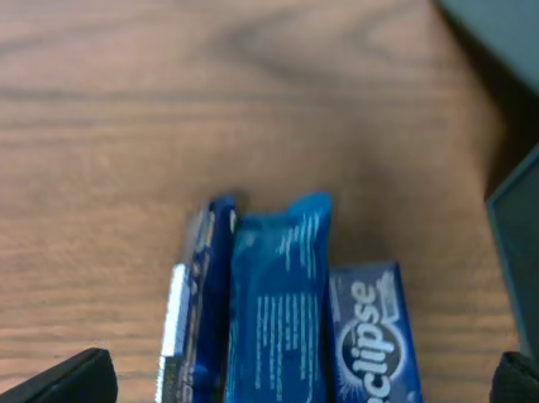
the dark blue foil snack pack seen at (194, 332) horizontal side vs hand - Left.
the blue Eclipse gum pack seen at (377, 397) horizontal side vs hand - Right.
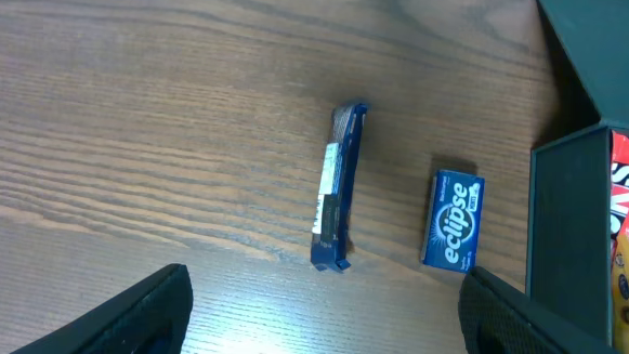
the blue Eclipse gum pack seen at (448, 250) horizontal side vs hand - Right.
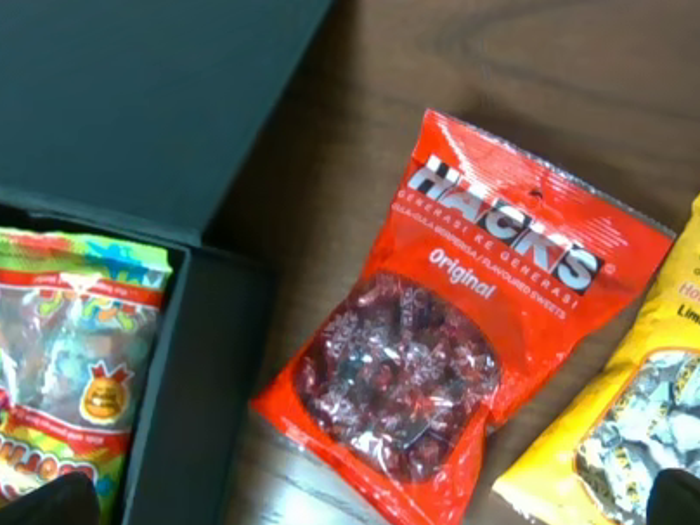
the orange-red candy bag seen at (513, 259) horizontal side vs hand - Right.
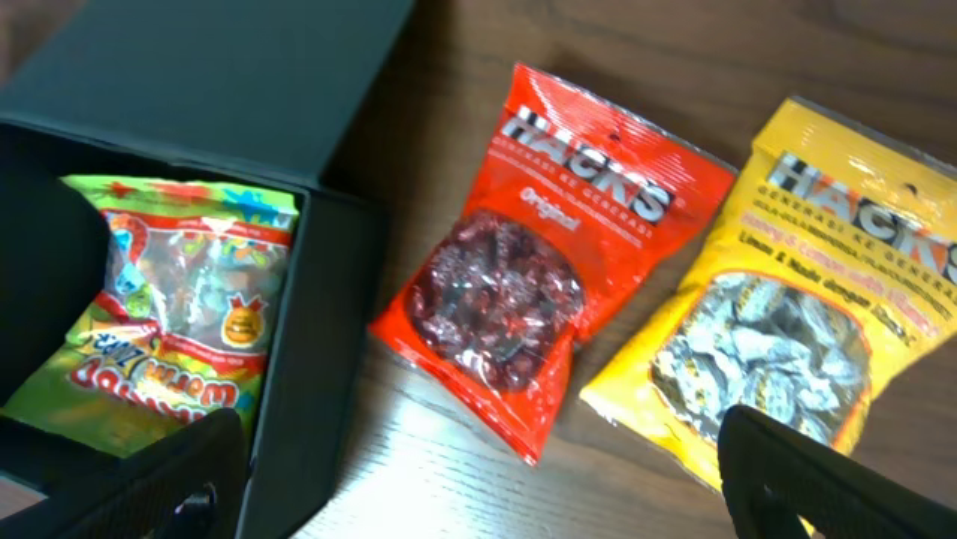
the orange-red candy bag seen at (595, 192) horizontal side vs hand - Right.
